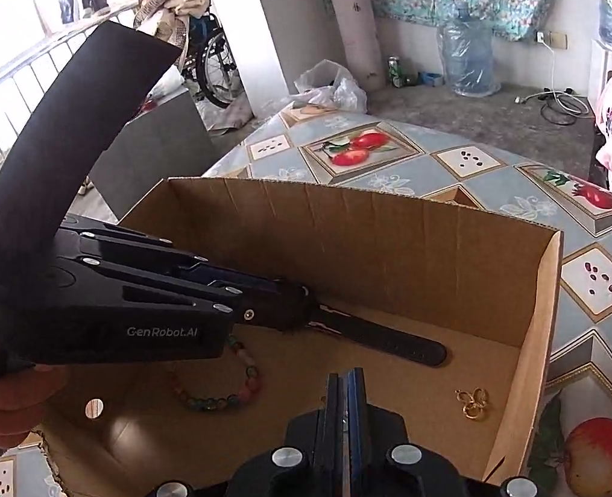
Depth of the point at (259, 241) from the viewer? 30.4 cm
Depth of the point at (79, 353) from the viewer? 9.0 cm
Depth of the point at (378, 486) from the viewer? 6.6 cm
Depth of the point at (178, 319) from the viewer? 10.9 cm
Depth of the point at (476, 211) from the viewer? 17.6 cm
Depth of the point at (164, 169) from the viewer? 154.5 cm
